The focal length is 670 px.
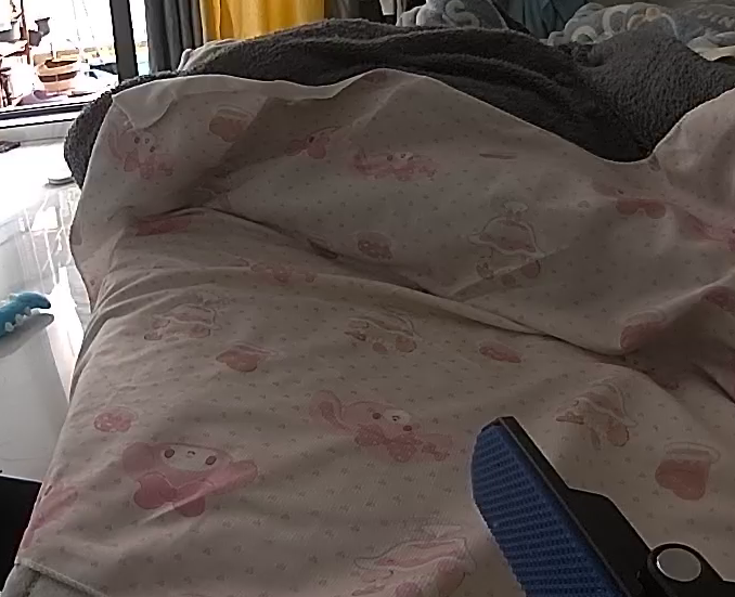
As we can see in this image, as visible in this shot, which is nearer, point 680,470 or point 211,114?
point 680,470

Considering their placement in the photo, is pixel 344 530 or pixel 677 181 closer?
pixel 344 530

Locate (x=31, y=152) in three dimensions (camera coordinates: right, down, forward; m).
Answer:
(-1.171, -0.514, 2.096)

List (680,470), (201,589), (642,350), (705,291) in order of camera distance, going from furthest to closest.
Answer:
1. (642,350)
2. (705,291)
3. (680,470)
4. (201,589)

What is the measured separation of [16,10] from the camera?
2.294 metres

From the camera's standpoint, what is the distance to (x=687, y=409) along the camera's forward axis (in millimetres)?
369

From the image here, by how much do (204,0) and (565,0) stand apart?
1.233 metres

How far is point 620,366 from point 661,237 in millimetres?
94

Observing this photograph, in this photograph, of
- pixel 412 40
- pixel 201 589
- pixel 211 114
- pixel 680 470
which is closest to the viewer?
pixel 201 589

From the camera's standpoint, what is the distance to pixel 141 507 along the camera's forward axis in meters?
0.303

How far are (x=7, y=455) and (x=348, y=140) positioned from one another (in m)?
0.741

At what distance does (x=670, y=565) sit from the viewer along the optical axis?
81 millimetres

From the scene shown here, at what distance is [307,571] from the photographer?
0.276m

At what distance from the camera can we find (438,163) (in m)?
0.513

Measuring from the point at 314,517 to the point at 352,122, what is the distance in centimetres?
35.1

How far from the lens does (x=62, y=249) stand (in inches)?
58.39

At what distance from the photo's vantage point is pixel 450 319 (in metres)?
0.480

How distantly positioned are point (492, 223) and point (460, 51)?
0.721 ft

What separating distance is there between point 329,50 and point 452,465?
0.396 meters

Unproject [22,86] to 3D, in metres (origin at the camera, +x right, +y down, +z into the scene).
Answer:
(-1.550, -0.972, 2.636)

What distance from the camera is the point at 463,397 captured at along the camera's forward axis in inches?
15.23

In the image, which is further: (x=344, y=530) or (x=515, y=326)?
(x=515, y=326)

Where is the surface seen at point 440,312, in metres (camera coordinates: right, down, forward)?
(0.053, 0.011, 0.482)
